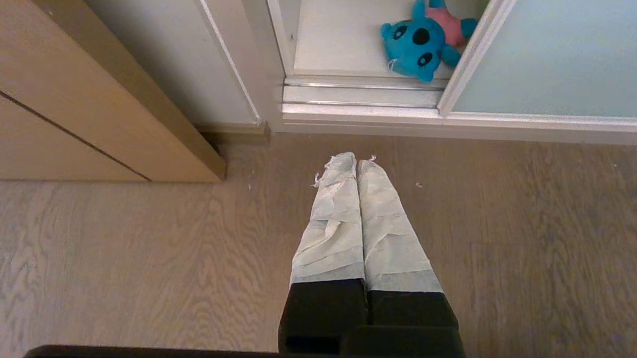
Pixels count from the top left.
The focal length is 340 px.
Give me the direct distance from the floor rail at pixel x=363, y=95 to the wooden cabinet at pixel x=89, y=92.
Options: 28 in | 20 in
20 in
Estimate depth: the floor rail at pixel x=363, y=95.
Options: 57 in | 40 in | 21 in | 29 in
29 in
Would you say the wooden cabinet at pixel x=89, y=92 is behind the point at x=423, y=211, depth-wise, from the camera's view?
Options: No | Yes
No
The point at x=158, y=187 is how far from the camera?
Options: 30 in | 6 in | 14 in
30 in
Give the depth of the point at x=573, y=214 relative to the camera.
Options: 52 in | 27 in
27 in
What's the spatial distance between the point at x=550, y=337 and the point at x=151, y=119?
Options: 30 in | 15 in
30 in
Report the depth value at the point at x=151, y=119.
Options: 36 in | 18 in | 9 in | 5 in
18 in
